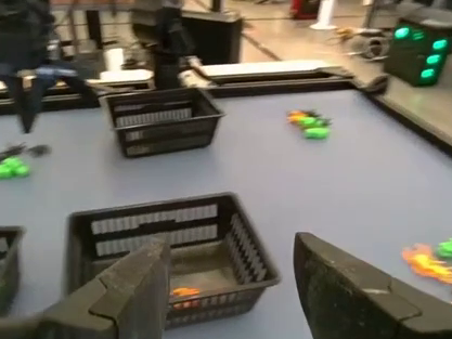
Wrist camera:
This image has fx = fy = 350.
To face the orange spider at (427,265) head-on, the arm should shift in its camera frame down.
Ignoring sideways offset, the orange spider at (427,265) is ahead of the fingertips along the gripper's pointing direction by 19.4 cm.
